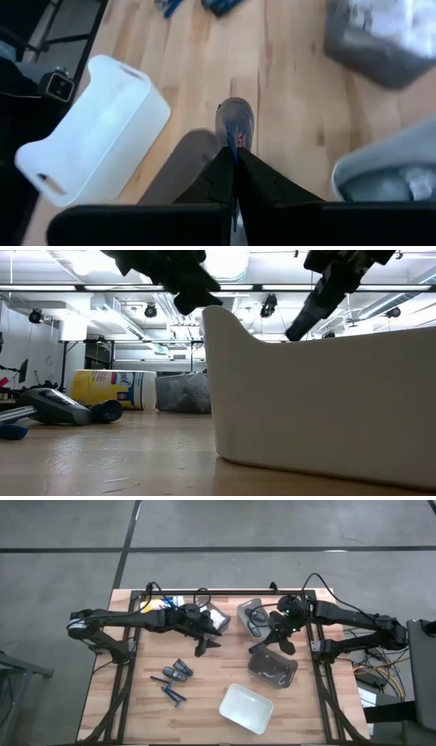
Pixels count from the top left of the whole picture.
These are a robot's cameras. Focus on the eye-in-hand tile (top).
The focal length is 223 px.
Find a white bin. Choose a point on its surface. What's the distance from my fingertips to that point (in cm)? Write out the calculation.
Where the fingertips would meet: pixel (238, 159), depth ~ 10.9 cm
White bin: pixel (95, 130), depth ~ 39.1 cm
Ahead = object depth - fingertip depth = 39.1 - 10.9 = 28.2 cm
Right of the fingertips ~ -22.5 cm
Down from the fingertips ~ -0.3 cm
Straight-line distance = sqrt(ahead**2 + right**2 + down**2) = sqrt(28.2**2 + (-22.5)**2 + (-0.3)**2) = 36.1 cm
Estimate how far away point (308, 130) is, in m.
0.297
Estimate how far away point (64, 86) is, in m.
0.419
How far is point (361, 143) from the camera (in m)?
0.275
